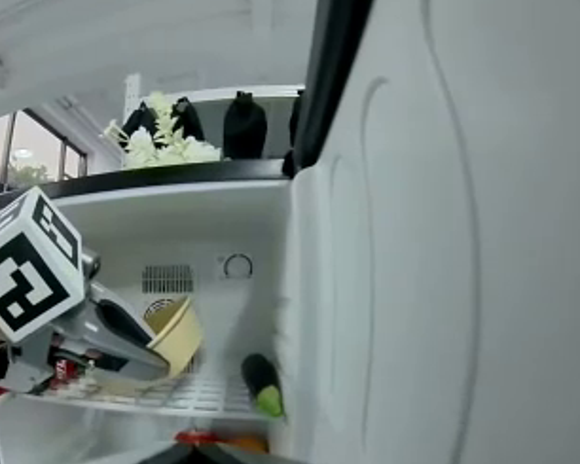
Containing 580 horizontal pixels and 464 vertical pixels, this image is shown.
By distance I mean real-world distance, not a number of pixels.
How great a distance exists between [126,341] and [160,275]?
0.858ft

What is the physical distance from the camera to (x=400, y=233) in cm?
9.9

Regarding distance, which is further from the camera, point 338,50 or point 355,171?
point 355,171

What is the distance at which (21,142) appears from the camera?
342.6 centimetres

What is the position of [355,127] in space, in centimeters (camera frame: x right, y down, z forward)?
(3.1, -4.7, 13.6)

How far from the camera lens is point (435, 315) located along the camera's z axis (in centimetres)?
7.6

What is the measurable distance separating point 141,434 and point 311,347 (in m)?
0.425

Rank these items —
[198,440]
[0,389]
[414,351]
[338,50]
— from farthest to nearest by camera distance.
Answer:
[198,440] > [0,389] > [338,50] > [414,351]

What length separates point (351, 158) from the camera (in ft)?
0.474

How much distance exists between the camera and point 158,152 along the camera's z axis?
336 mm

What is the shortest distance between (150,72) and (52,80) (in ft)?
2.464

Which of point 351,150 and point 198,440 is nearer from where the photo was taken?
point 351,150

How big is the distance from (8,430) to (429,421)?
0.453 m

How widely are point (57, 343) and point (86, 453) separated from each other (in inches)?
14.37

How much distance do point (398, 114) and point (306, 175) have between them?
0.371 feet

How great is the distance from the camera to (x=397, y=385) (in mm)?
91

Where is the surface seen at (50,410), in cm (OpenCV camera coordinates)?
(-33.8, 25.3, 26.1)

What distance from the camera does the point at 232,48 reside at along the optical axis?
1.878 metres

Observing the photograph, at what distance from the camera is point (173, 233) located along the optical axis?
41.5cm

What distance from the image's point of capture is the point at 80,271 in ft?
0.531

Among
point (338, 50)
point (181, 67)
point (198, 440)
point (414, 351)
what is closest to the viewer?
point (414, 351)

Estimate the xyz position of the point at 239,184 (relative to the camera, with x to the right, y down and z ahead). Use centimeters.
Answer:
(-4.7, -4.6, 27.9)

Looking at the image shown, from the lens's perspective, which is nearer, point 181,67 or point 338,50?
point 338,50
